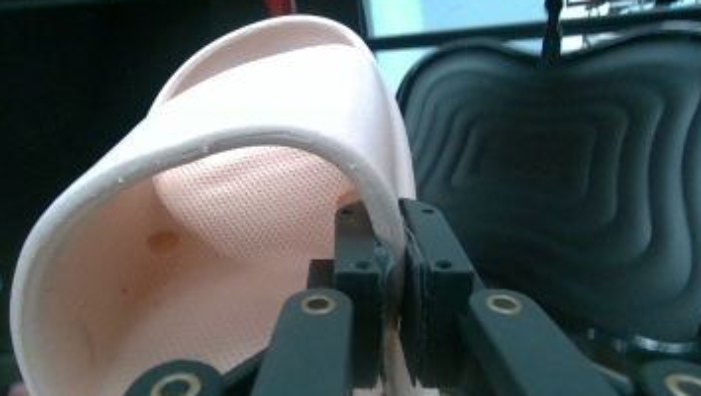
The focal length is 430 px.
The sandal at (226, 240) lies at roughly 164 mm from the camera.
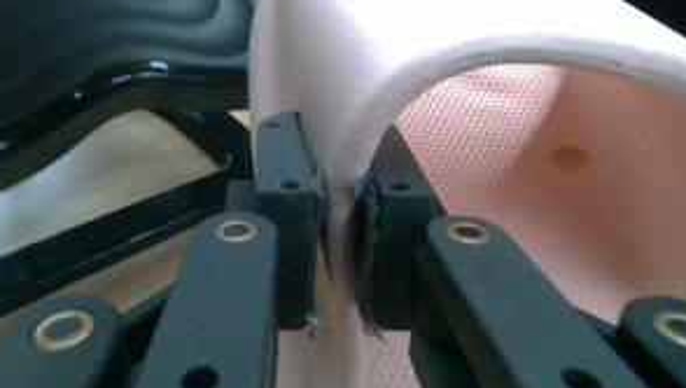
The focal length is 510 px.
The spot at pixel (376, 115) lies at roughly 90 mm from the camera.
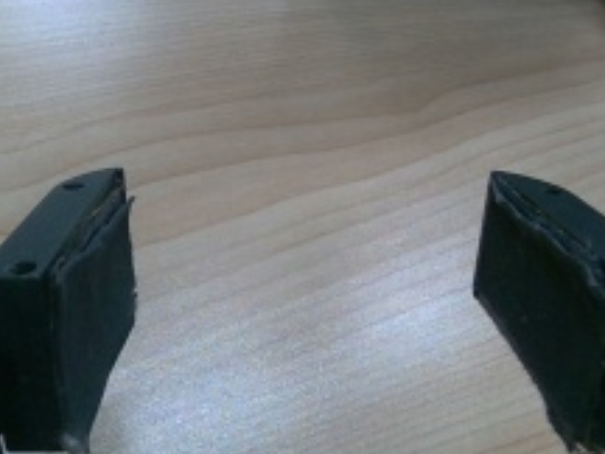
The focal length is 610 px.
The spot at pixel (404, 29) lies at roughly 252 mm from the camera.
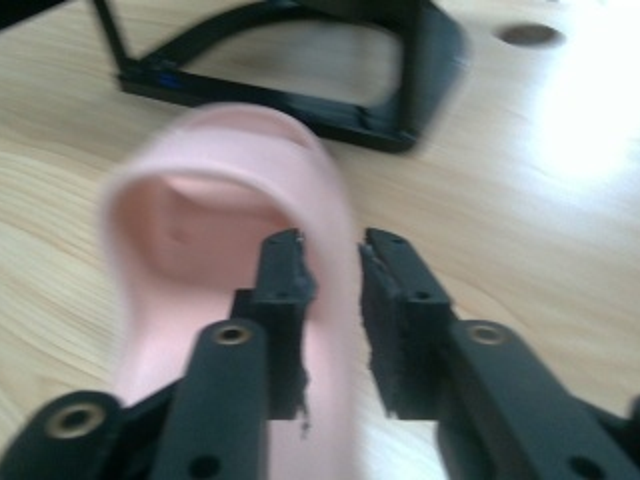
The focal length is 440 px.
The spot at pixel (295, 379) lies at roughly 78 mm from the camera.
